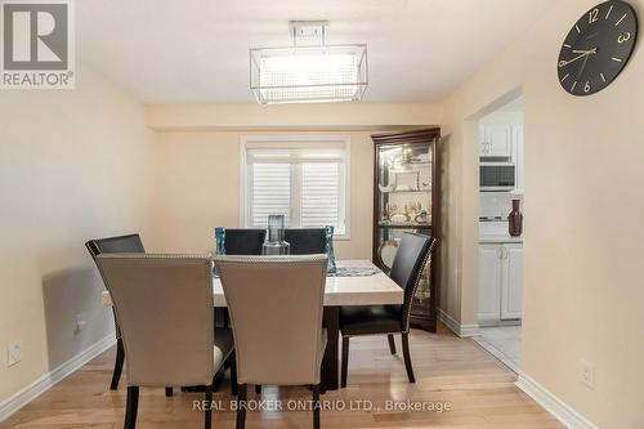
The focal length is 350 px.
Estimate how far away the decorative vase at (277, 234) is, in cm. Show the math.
Edge pixels: (276, 213), (276, 255)
True span ≈ 29.4 cm
Span in pixels = 255 - 213 = 42 px
Distance from the camera = focal length · true span / span in pixels = 350 · 29.4 / 42 = 245.0 cm
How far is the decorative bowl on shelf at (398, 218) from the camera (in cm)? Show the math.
Edge pixels: (390, 218), (408, 218)
True span ≈ 19.4 cm
Span in pixels = 408 - 390 = 18 px
Distance from the camera = focal length · true span / span in pixels = 350 · 19.4 / 18 = 377.2 cm
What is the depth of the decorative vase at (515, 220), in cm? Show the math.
Edge pixels: (515, 198), (515, 237)
True span ≈ 40.6 cm
Span in pixels = 237 - 198 = 39 px
Distance from the camera = focal length · true span / span in pixels = 350 · 40.6 / 39 = 364.4 cm
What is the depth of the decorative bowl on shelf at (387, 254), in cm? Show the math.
Edge pixels: (398, 238), (388, 269)
True span ≈ 34.6 cm
Span in pixels = √((398 - 388)² + (269 - 238)²) = 33 px
Distance from the camera = focal length · true span / span in pixels = 350 · 34.6 / 33 = 367.0 cm
